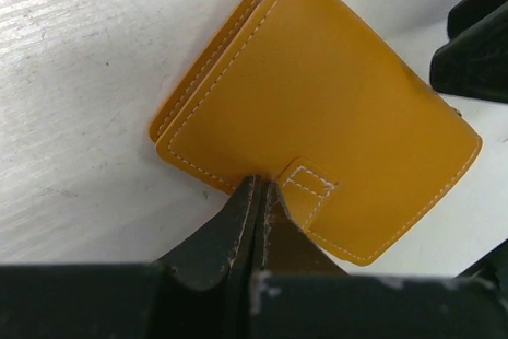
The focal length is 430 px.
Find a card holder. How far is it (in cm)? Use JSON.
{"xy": [297, 98], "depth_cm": 13.9}
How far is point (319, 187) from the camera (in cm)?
15.4
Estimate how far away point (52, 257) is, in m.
0.14
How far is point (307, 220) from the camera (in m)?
0.16
